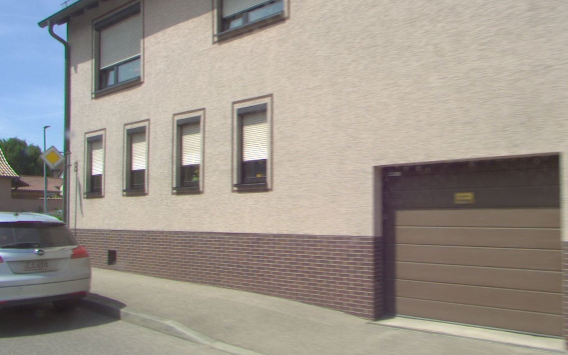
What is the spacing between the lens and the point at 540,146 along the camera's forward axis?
4.76 meters

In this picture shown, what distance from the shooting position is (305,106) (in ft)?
23.3

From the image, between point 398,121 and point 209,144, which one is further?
point 209,144

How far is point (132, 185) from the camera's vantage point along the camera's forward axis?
415 inches

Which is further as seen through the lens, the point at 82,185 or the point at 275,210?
the point at 82,185

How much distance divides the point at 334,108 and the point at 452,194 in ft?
7.21

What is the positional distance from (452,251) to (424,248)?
424 mm

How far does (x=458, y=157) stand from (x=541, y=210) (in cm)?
117

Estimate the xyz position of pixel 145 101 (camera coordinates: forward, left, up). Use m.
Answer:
(10.16, 2.98, 1.60)

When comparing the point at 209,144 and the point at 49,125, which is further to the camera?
the point at 49,125

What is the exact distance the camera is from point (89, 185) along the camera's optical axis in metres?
11.7

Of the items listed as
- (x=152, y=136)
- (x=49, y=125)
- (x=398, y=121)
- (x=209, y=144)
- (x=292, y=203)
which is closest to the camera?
(x=398, y=121)

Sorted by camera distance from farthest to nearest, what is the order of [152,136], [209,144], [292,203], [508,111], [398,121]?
[152,136] → [209,144] → [292,203] → [398,121] → [508,111]

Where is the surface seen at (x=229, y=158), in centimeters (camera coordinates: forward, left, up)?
(823, 98, 33)

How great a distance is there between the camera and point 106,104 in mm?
11261

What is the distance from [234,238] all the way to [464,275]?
13.3 ft

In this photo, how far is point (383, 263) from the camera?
6299mm

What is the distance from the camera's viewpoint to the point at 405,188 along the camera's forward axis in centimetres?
622

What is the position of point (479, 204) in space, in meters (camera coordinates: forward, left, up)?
(5.49, -2.57, -0.34)

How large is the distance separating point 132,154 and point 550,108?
8661mm

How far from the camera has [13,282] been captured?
19.1ft

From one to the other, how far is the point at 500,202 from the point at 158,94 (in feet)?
24.1

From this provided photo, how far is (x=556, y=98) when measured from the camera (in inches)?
184
